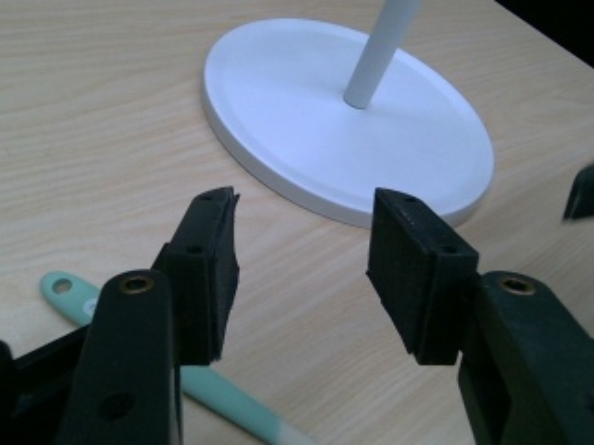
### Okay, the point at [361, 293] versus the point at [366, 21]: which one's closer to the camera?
The point at [361, 293]

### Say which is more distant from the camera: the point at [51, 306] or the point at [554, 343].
The point at [51, 306]

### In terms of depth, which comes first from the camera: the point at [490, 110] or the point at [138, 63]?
The point at [138, 63]

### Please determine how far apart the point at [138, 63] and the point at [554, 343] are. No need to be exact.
27 cm

